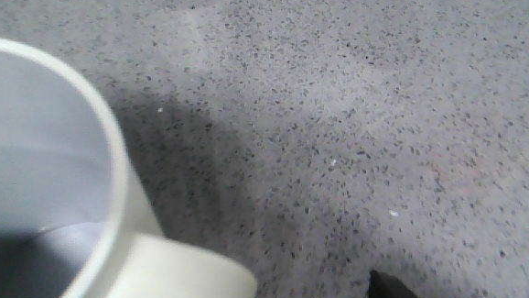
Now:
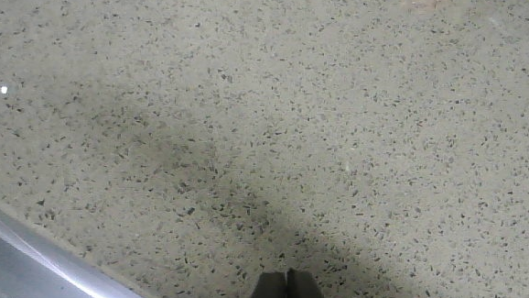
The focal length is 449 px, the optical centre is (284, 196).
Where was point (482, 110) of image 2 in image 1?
out of view
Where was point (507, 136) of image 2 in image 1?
out of view
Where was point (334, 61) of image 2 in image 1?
out of view
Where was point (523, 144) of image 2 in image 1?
out of view
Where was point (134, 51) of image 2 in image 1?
out of view
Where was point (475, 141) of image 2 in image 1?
out of view
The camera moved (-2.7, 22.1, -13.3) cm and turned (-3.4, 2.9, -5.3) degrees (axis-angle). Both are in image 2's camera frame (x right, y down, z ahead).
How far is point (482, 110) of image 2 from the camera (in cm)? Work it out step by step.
Same point in image 1: out of view, so can't triangulate
Depth by eye: about 26.3 cm
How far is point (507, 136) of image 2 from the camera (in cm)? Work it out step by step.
Same point in image 1: out of view, so can't triangulate
Depth by eye: about 25.7 cm
